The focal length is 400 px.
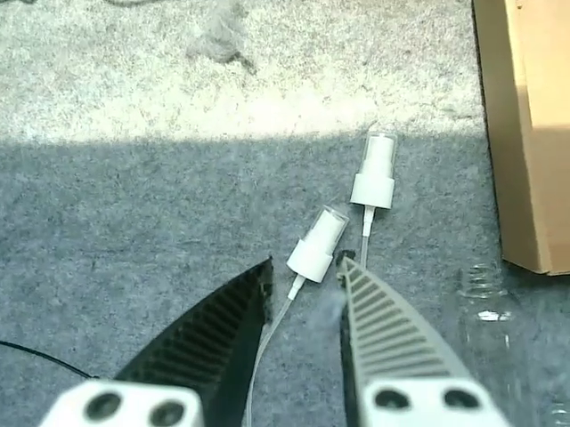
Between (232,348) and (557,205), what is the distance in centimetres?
21.1

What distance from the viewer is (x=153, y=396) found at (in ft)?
0.248

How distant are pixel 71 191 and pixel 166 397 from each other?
21.8 centimetres

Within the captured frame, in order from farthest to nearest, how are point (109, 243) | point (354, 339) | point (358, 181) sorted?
1. point (109, 243)
2. point (358, 181)
3. point (354, 339)

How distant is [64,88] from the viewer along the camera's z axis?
250mm

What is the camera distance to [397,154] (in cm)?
23.3

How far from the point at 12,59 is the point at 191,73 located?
0.117m

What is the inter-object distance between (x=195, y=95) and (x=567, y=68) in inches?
8.22

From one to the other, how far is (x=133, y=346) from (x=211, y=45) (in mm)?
194

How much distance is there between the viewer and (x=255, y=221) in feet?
0.803

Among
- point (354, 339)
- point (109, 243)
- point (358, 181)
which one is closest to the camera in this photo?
point (354, 339)

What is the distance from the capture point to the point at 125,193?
252mm

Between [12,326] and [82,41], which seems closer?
[82,41]

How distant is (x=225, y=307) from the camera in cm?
11.3

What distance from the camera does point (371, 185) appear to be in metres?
0.222

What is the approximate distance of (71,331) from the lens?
265 mm

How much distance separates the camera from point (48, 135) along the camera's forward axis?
0.833 feet

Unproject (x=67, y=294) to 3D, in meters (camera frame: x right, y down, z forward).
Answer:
(-0.141, 0.053, 0.263)

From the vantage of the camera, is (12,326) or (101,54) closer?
(101,54)

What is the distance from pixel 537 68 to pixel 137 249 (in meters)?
0.255

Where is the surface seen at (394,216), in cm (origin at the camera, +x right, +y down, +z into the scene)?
(6.4, 0.2, 23.6)

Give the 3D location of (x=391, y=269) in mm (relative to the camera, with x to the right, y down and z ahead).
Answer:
(63, 33, 239)

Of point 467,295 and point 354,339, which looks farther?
point 467,295
